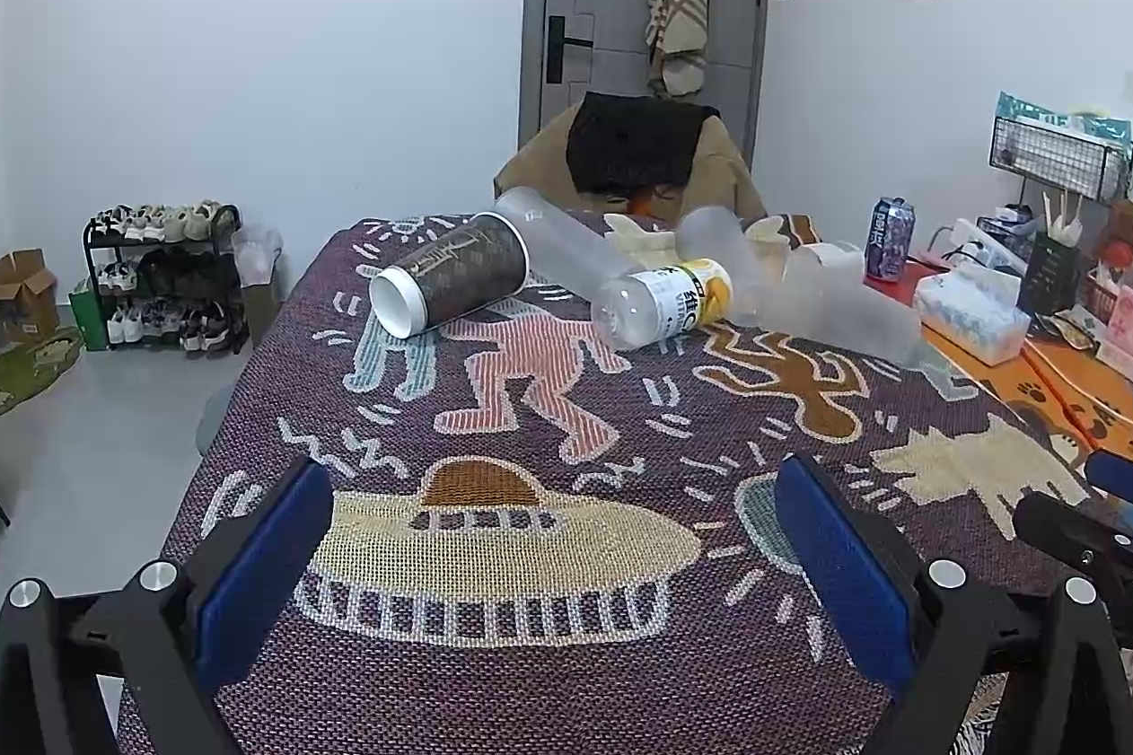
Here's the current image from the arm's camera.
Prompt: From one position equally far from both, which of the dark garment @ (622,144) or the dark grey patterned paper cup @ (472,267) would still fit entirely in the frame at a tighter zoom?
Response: the dark grey patterned paper cup

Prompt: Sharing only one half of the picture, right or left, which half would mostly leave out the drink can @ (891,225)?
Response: left

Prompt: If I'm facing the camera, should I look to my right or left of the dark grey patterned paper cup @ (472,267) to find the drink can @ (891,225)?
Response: left

